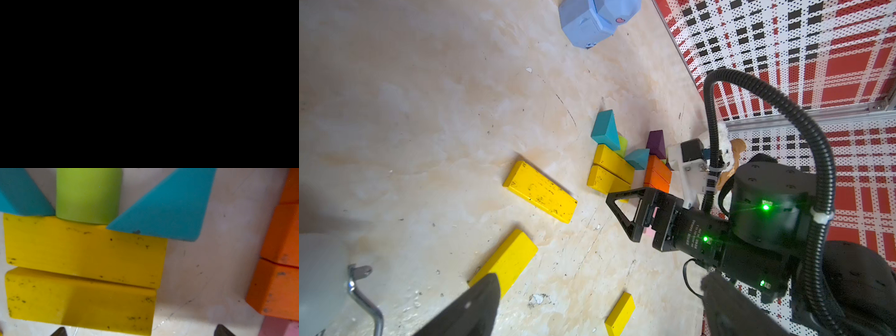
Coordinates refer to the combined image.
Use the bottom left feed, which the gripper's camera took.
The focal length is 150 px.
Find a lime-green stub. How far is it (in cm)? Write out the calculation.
Position in the image: (88, 188)
Edge pixels: (56, 185), (120, 191)
Size in the image = √((120 − 56)² + (191 − 185)²) = 64 px
Real size ≈ 3.3 cm
Distance = focal length × real size / size in the image = 150 × 3.3 / 64 = 7.7 cm
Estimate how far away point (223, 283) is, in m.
0.099
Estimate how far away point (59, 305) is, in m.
0.091
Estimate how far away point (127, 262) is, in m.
0.084
